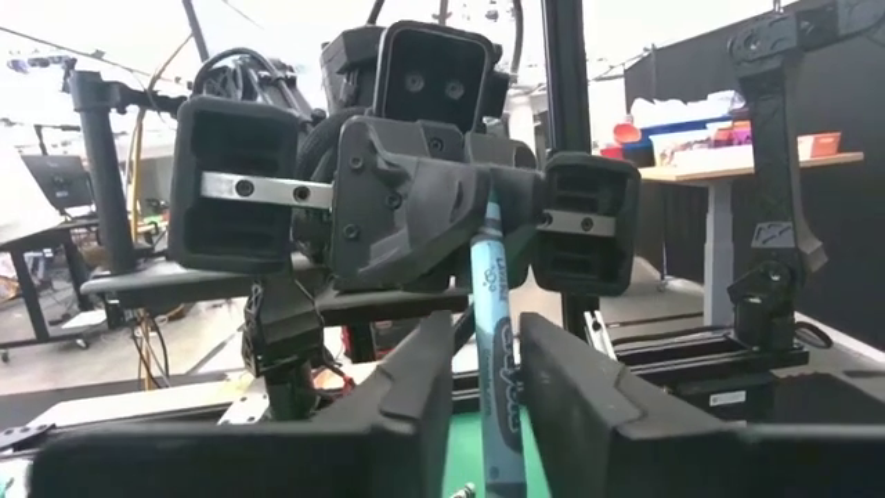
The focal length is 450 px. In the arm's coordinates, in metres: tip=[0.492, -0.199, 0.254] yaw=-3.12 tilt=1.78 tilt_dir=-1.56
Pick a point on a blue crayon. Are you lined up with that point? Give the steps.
Blue crayon: at (499, 401)
Where the gripper would land if lowered vertically: (488, 331)
Offset right in the picture ≈ 0.002 m
Offset up in the picture ≈ -0.014 m
Picture right, in the arm's axes = (cos(yaw), sin(yaw)) = (cos(-3.12), sin(-3.12)) = (-1.000, -0.022)
Picture up, in the arm's axes = (-sin(yaw), cos(yaw)) = (0.022, -1.000)
Move = offset right * picture right + offset up * picture up = 0.002 * (-1.000, -0.022) + (-0.014) * (0.022, -1.000) = (-0.002, 0.014) m
Target = tip + move = (0.492, -0.199) + (-0.002, 0.014) = (0.490, -0.185) m
Length of the move = sqrt((-0.002)^2 + 0.014^2) = 0.014 m
Lined up (within 0.02 m)? 0.014 < 0.02, so yes
